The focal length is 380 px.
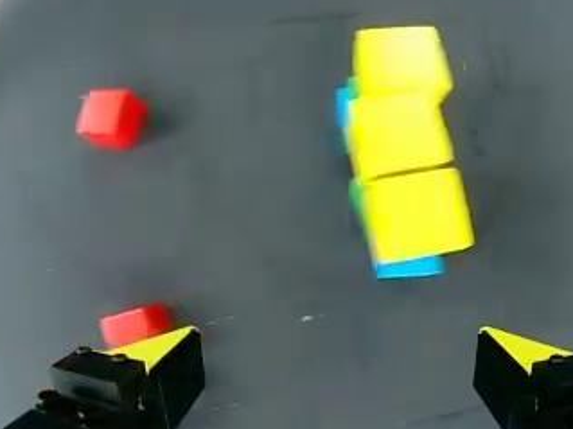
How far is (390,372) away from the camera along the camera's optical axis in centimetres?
19.6

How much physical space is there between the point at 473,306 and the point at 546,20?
22.5cm

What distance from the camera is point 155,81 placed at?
0.799 feet

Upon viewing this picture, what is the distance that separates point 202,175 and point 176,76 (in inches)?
2.96

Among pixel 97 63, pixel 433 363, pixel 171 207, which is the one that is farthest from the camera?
pixel 97 63

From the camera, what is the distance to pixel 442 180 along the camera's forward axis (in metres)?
0.124

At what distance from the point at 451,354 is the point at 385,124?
14.2 centimetres

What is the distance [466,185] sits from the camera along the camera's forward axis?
0.675 feet

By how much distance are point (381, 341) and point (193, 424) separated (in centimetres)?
12.8

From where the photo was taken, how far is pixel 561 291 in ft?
0.614

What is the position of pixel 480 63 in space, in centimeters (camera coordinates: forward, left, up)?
(21.5, -12.6, 10.2)

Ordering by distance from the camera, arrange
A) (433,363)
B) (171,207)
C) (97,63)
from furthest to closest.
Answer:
1. (97,63)
2. (171,207)
3. (433,363)

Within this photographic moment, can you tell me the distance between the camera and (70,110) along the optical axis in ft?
0.823

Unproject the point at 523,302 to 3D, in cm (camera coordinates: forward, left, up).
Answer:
(19.0, -13.9, -5.5)

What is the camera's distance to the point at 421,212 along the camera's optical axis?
0.405 feet

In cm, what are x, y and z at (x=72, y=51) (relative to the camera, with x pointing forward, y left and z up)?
(26.1, 18.6, 13.1)

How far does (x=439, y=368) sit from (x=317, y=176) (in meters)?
0.133

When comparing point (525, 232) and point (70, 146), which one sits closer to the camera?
point (525, 232)

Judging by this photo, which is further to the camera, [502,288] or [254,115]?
[254,115]

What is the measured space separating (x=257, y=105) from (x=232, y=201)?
62 millimetres

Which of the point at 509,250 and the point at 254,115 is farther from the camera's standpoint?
the point at 254,115

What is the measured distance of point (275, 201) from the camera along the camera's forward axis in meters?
0.219

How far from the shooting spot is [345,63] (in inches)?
8.95
